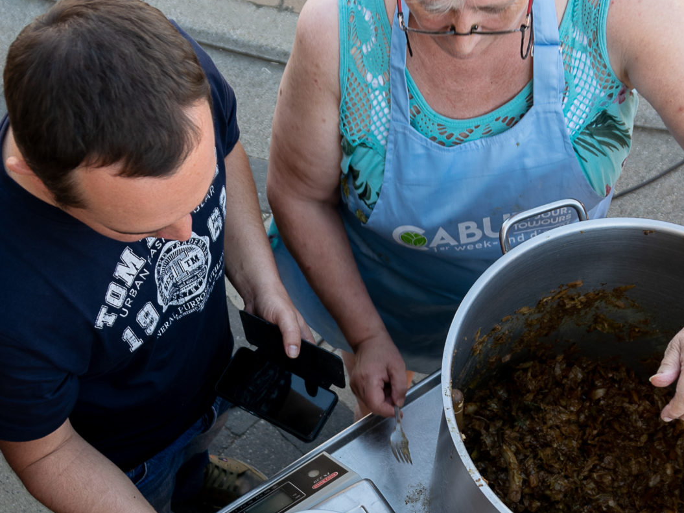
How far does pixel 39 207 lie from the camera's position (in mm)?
1663

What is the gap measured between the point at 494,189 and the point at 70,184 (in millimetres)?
947

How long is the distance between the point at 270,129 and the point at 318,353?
206 centimetres

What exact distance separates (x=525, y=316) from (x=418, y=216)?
35 centimetres

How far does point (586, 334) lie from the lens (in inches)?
81.1

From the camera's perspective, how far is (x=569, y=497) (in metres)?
1.87

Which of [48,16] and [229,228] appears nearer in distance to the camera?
[48,16]

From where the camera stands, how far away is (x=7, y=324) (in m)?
1.64

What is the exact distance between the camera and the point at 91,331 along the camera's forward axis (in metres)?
1.77

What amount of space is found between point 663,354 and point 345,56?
0.95m

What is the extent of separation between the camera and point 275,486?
184 cm

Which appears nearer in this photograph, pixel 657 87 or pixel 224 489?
pixel 657 87

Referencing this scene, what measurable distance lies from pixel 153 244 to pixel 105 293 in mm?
142

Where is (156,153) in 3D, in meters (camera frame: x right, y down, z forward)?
(-0.31, -0.17, 1.52)

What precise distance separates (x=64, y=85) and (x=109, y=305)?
0.48 m

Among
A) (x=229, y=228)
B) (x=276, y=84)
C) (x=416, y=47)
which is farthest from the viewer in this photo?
(x=276, y=84)

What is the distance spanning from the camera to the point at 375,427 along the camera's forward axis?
203 cm

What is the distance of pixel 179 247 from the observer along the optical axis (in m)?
1.90

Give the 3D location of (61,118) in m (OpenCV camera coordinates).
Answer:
(-0.45, -0.22, 1.46)

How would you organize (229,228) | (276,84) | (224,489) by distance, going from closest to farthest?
(229,228) → (224,489) → (276,84)

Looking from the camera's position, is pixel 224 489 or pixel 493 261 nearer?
pixel 493 261

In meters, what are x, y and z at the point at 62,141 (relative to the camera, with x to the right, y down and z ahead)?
(-0.45, -0.18, 1.47)

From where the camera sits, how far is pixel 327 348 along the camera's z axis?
3.54 meters
